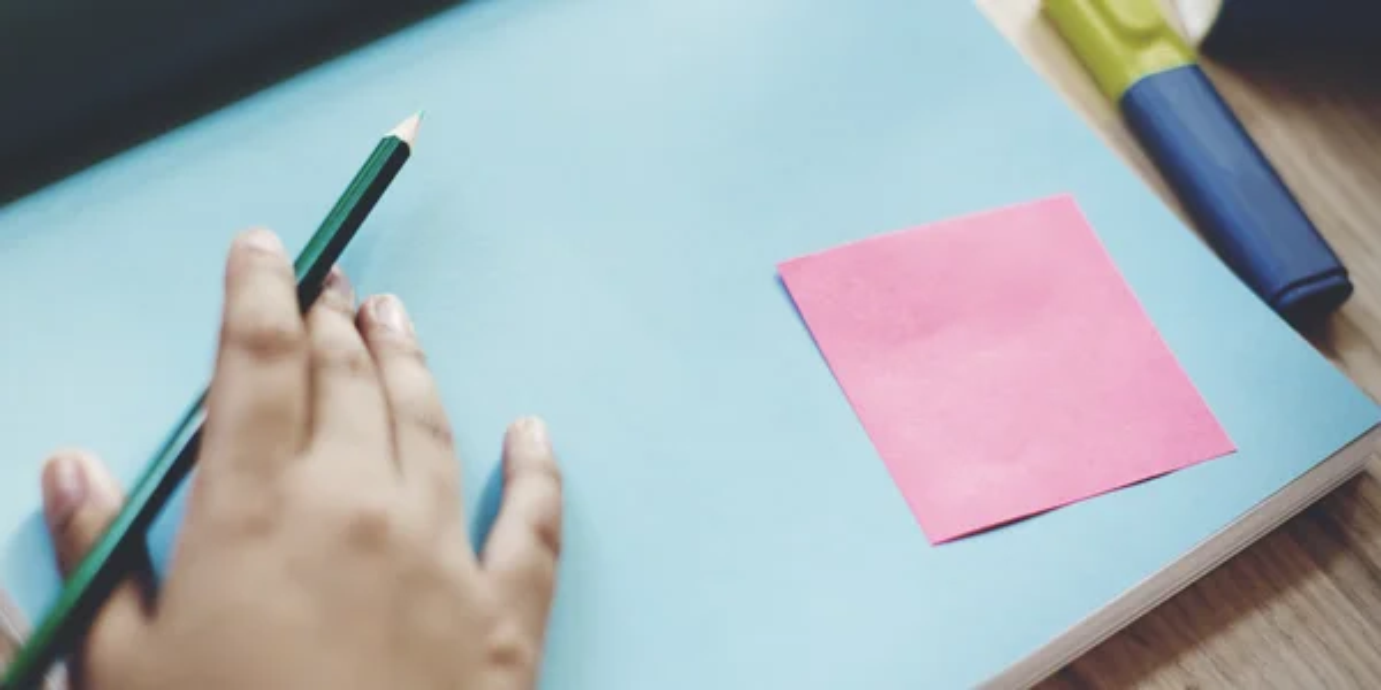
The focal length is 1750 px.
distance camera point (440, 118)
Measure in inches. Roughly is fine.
Roughly 15 inches.
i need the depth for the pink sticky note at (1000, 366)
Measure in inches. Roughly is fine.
Roughly 15 inches.
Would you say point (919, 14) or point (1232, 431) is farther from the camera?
Point (919, 14).
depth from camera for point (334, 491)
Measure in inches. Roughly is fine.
Roughly 12 inches.
